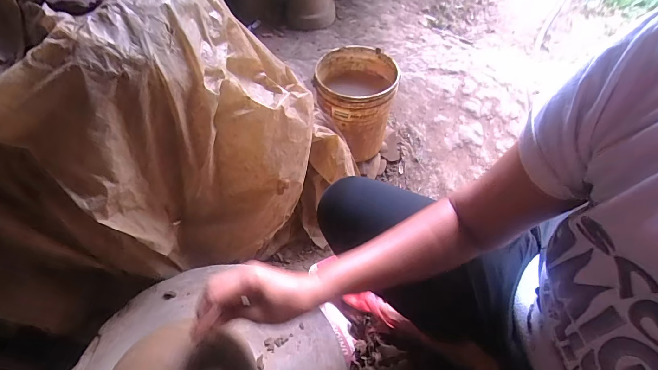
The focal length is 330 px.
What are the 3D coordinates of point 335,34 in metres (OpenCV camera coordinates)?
(0.021, -0.517, 1.121)

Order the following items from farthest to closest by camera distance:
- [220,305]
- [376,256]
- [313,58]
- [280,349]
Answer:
1. [313,58]
2. [280,349]
3. [376,256]
4. [220,305]

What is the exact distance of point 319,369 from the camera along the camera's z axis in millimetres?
417

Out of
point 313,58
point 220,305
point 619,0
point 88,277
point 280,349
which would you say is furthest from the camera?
point 619,0

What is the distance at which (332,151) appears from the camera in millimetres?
632

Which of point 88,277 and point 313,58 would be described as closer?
point 88,277

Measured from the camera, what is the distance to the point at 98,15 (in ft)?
1.015

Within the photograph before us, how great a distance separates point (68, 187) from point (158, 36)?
18.0 centimetres

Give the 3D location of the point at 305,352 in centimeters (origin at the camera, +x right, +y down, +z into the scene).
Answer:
(-3.1, 22.0, 43.1)

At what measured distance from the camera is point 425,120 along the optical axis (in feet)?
3.039

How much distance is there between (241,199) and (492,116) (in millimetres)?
740

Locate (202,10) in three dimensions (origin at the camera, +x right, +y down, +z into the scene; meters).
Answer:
(-0.154, -0.213, 0.400)

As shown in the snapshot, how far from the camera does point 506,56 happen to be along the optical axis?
1115 millimetres

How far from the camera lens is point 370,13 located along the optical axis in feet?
3.958

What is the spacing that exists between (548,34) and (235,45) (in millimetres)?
1256

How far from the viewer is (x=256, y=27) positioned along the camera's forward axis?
3.590 ft

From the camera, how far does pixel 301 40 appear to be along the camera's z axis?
1099mm

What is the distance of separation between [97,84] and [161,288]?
12.06 inches

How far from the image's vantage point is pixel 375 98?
0.637 metres

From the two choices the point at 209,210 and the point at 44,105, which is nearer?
the point at 44,105

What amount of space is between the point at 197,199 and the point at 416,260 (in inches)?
12.83

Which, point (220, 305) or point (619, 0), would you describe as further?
point (619, 0)
